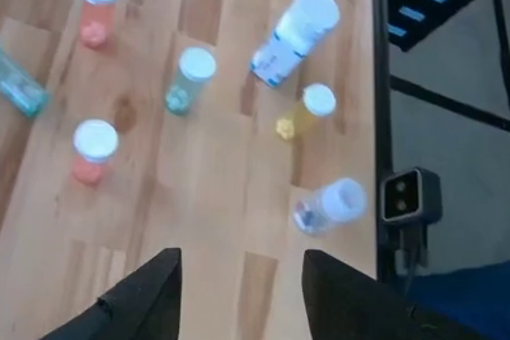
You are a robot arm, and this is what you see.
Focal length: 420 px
Side to side, the width of the small white-capped bottle near x=334, y=206 is about 1.2 inches.
The real-world width of the white cap near x=95, y=135 is close to 1.0 inches.
The range from the camera to the small white-capped bottle near x=334, y=206 is 12.8 inches.
The z-distance from the camera to the white bottle near x=310, y=17 is 13.5 inches.
The distance between the lens and the white-capped vial near x=196, y=65 is 12.3 inches.
The camera sees the white cap near x=95, y=135 at a depth of 10.6 inches.
